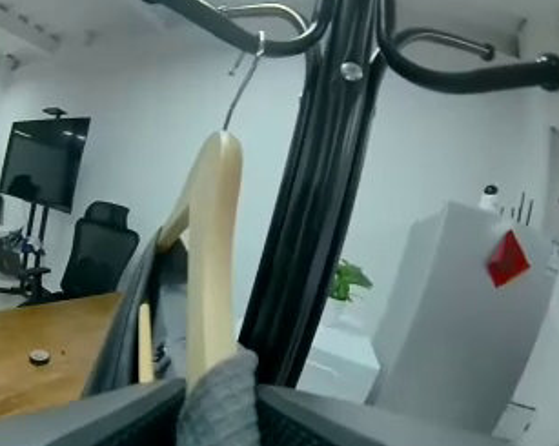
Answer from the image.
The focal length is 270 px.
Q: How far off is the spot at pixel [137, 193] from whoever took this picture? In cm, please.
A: 189.5 centimeters
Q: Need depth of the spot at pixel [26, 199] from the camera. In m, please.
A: 1.721 meters
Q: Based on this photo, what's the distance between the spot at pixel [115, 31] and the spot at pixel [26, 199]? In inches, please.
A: 74.2 inches
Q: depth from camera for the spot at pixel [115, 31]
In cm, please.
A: 219.0 centimeters
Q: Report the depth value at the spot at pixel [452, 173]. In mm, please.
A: 1419 millimeters
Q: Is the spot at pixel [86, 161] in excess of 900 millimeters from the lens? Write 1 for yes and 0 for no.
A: 1
